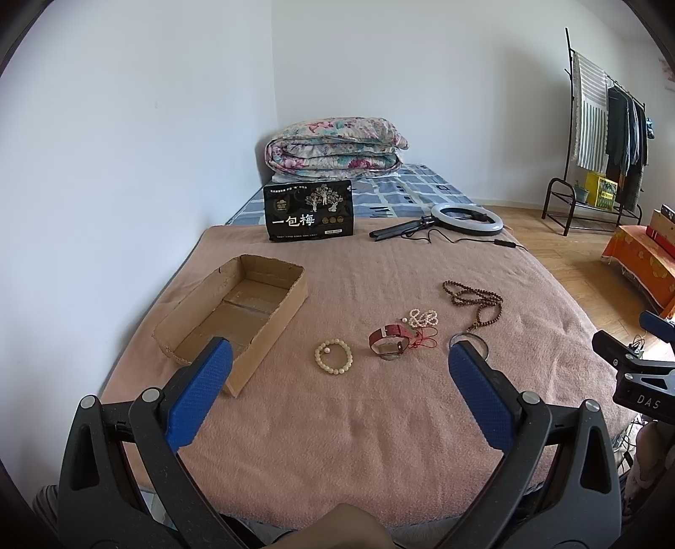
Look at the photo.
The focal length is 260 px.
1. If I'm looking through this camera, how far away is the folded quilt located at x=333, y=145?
Along the camera's viewing axis, the folded quilt located at x=333, y=145 is 1.221 meters out.
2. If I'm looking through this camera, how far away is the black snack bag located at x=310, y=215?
Along the camera's viewing axis, the black snack bag located at x=310, y=215 is 0.674 meters out.
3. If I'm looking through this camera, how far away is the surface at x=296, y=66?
Along the camera's viewing axis, the surface at x=296, y=66 is 1.324 meters out.
